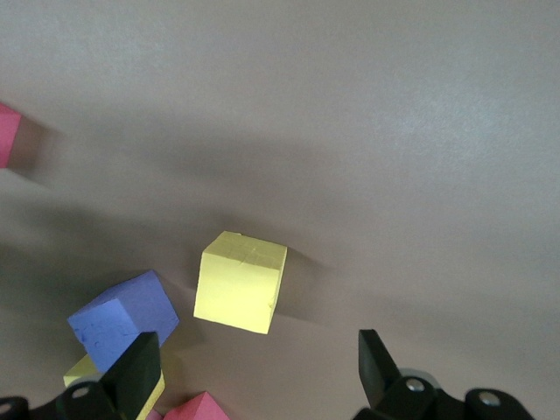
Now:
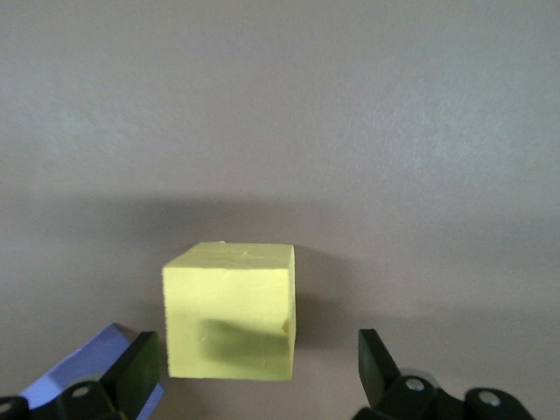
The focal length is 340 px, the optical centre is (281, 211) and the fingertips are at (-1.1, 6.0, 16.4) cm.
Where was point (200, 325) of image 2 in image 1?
[218, 291]
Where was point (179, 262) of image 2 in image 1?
[212, 250]
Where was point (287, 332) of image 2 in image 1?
[271, 307]
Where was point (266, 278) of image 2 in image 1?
[264, 272]
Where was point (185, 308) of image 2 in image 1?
[211, 279]
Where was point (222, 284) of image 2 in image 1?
[237, 270]
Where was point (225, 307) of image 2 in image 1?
[236, 284]
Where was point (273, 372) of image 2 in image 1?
[256, 327]
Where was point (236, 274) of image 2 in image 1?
[246, 266]
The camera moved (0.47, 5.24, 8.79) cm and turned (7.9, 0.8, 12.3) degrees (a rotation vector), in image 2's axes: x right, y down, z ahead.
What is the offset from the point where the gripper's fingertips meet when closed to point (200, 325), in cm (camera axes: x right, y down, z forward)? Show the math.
Match in image 1: (218, 291)
Lens distortion: small
Without the rotation = (218, 291) rotated by (-7.9, -0.8, -12.3) degrees = (235, 355)
Disparity in x = 235 - 200 = 35 px
Pixels from centre = 235 - 281 = -46 px
Depth = (focal length * move right - pixels from centre * move ahead) / disparity = (340 * 0.47 - (-46) * 8.79) / 35 = (159.8 - (-404.34)) / 35 = 564.14 / 35 = 16.1 cm
Right of the camera = (x - centre x) * depth / focal length = (200 - 281) * 16.1 / 340 = -3.8 cm
Down from the camera = (y - centre y) * depth / focal length = (325 - 211) * 16.1 / 340 = 5.4 cm
From the fingertips = (right, down, depth) - fingertips = (-3.8, 5.4, 16.1) - (-1.1, 6.0, 16.4) = (-2.7, -0.6, -0.3) cm
Would closing now pinch that exact spot? maybe
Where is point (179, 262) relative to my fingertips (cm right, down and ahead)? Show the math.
Match in image 1: (212, 250)
Lens distortion: small
Without the rotation = (212, 250) rotated by (-7.9, -0.8, -12.3) degrees = (220, 313)
Disparity in y = 313 - 262 = 51 px
Pixels from centre = 313 - 211 = 102 px
Depth = (focal length * move down - pixels from centre * move ahead) / disparity = (340 * 5.24 - 102 * 8.79) / 51 = (1781.6 - 896.58) / 51 = 885.02 / 51 = 17.4 cm
Right of the camera = (x - centre x) * depth / focal length = (179 - 281) * 17.4 / 340 = -5.2 cm
Down from the camera = (y - centre y) * depth / focal length = (262 - 211) * 17.4 / 340 = 2.6 cm
From the fingertips = (right, down, depth) - fingertips = (-5.2, 2.6, 17.4) - (-1.1, 6.0, 16.4) = (-4.1, -3.4, 1.0) cm
Would closing now pinch that exact spot? no
